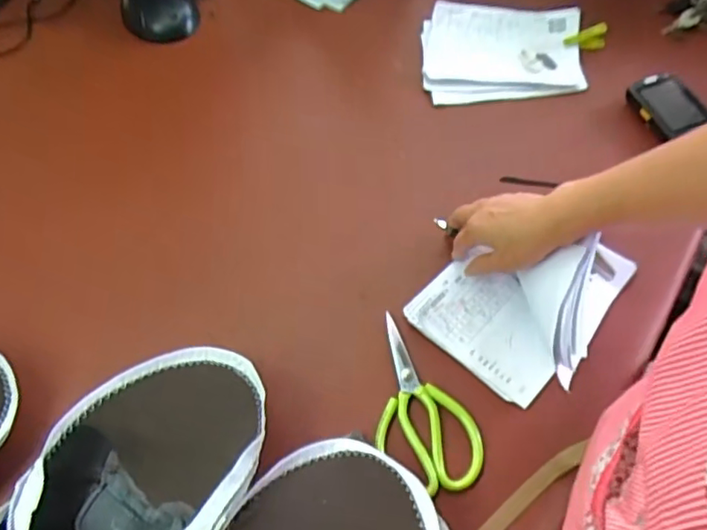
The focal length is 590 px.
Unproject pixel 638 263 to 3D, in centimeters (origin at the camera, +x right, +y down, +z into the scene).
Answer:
(31.3, -0.2, 65.1)

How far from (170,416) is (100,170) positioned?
458mm

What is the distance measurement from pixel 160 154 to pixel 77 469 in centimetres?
44.9

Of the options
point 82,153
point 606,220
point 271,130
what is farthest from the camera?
point 82,153

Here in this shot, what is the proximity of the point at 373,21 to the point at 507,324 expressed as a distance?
2.055ft

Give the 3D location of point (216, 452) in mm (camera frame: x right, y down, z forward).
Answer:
(-124, 170, 537)

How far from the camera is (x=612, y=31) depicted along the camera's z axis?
889 mm

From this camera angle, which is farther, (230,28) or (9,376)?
(230,28)

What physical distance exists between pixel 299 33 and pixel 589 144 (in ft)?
1.70

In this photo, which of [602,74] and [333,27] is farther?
[333,27]

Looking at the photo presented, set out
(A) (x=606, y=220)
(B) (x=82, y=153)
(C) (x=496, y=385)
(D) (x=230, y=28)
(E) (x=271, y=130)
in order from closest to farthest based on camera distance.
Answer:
1. (A) (x=606, y=220)
2. (C) (x=496, y=385)
3. (E) (x=271, y=130)
4. (B) (x=82, y=153)
5. (D) (x=230, y=28)

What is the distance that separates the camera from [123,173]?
859 millimetres

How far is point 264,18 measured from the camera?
1.02m

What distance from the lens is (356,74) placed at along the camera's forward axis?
95.6 centimetres

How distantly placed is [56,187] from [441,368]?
628 millimetres

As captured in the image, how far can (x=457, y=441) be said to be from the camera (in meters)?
0.59

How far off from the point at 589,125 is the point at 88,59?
728 millimetres

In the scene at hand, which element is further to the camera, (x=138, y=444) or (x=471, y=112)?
(x=471, y=112)

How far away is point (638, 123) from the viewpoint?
782 mm

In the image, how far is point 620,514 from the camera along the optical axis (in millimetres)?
346

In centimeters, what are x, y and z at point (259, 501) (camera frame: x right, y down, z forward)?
(-8.1, 20.4, 51.3)

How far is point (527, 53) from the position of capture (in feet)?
2.81

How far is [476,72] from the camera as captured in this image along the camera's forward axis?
3.185 ft
